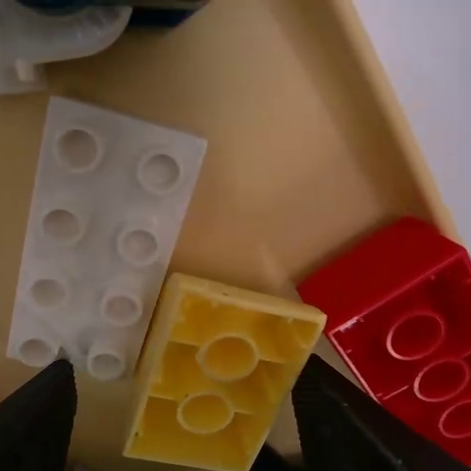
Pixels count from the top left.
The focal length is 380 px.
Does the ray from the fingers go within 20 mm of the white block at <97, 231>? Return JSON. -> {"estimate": false}
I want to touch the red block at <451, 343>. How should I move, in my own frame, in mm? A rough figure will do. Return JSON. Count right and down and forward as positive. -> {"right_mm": 60, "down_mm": -13, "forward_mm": -3}
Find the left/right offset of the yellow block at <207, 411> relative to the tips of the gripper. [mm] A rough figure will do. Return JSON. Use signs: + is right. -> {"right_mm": 5}
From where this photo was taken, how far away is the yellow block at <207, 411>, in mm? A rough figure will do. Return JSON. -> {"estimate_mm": 85}
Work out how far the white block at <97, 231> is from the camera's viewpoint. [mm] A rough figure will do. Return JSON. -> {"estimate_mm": 81}
